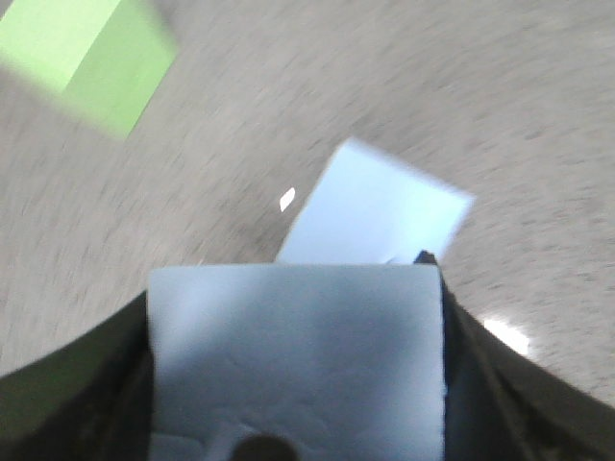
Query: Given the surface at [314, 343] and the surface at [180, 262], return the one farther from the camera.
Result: surface at [180, 262]
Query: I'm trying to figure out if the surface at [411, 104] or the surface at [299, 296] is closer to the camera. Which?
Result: surface at [299, 296]
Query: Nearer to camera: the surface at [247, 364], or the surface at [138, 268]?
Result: surface at [247, 364]
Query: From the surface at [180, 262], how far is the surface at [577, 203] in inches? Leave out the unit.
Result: 8.4
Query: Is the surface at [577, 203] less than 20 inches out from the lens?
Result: yes
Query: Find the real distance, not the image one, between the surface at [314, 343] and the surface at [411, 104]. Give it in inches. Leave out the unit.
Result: 8.2
